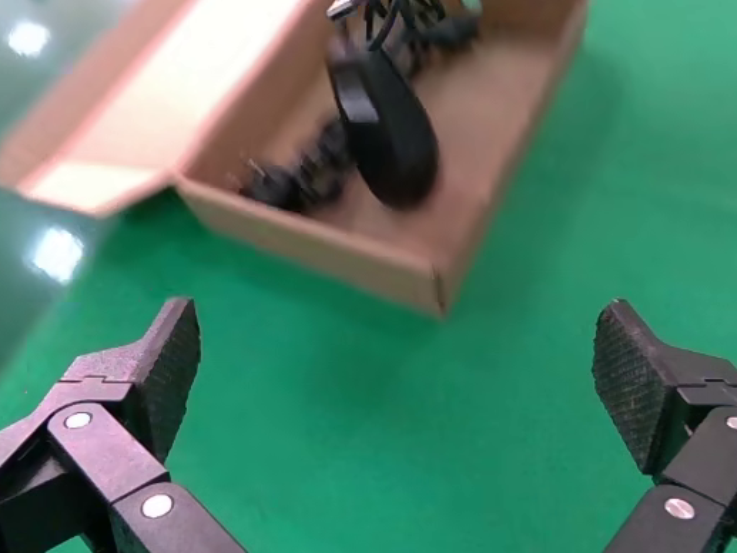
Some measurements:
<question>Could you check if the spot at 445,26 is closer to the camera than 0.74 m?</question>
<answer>Yep</answer>
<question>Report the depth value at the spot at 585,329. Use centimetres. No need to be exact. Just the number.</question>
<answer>30</answer>
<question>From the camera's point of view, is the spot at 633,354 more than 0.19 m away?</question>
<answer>Nope</answer>
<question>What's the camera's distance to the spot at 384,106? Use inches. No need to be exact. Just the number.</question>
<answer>12</answer>
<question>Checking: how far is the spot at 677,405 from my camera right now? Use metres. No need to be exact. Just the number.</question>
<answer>0.12</answer>
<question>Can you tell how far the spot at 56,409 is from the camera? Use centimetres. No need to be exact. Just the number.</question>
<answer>11</answer>
